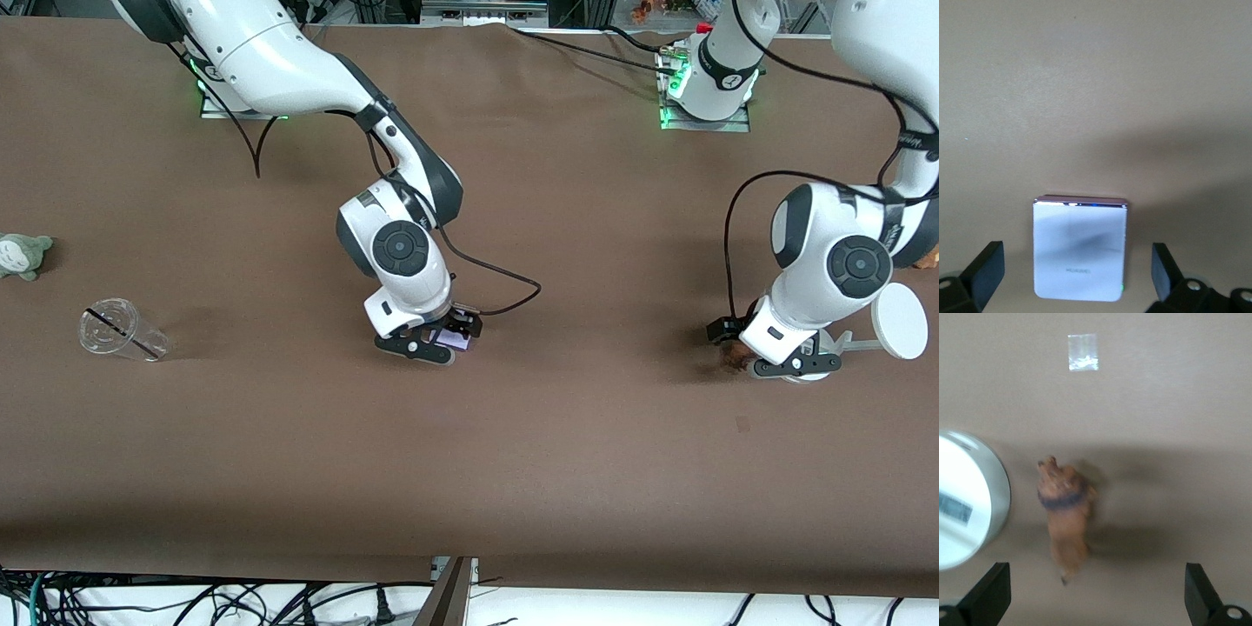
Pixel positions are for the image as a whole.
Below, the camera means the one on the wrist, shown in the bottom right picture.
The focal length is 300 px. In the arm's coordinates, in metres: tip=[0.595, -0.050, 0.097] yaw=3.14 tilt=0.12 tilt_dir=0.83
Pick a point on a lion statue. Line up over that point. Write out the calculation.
Lion statue: pixel (1064, 519)
Where the gripper would land: (1115, 505)
Offset right in the image ~ -0.034 m
Offset up in the image ~ 0.006 m (measured parallel to the ground, though from here the point appears below the landing spot)
Image right, in the arm's axes = (cos(yaw), sin(yaw)) = (cos(3.14), sin(3.14)) = (-1.000, 0.002)
Image up, in the arm's axes = (-sin(yaw), cos(yaw)) = (-0.002, -1.000)
Move = offset right * image right + offset up * image up = -0.034 * (-1.000, 0.002) + 0.006 * (-0.002, -1.000) = (0.034, -0.006) m
Target = tip + move = (0.595, -0.050) + (0.034, -0.006) = (0.629, -0.056) m
Distance to move = sqrt(0.034**2 + (-0.006)**2) = 0.035 m
Lined up already (within 0.02 m)? 0.035 >= 0.02, so no
